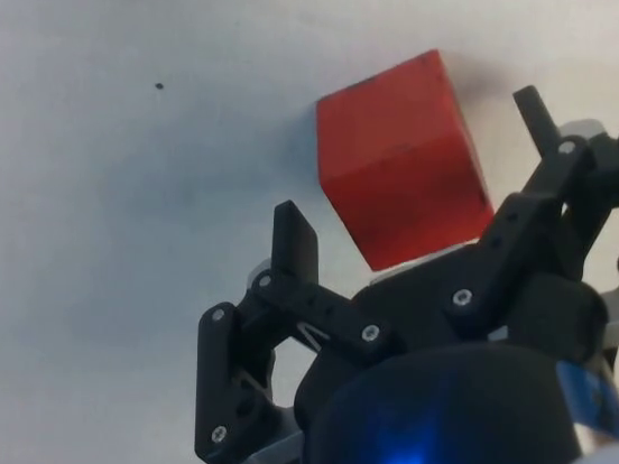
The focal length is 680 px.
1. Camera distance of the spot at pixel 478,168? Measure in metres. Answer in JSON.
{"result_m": 0.228}
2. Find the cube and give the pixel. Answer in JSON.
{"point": [403, 161]}
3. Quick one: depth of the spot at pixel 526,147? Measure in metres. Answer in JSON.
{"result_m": 0.277}
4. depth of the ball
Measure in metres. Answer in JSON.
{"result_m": null}
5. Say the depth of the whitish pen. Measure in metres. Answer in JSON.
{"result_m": null}
